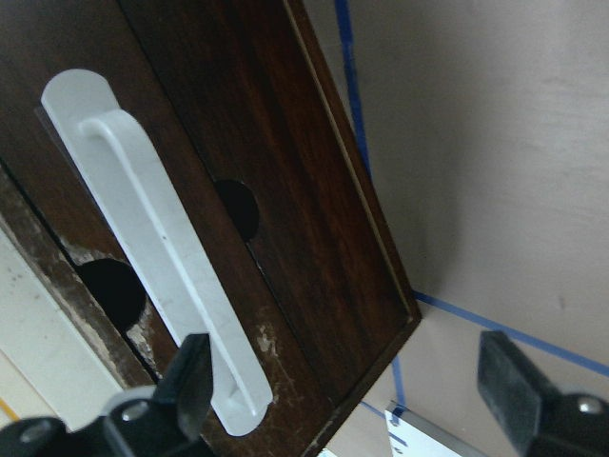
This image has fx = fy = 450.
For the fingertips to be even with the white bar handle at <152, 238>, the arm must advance 1.6 inches.
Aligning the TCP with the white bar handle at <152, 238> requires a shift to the left.
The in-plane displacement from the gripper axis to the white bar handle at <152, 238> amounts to 3.2 inches left and 1.0 inches up.
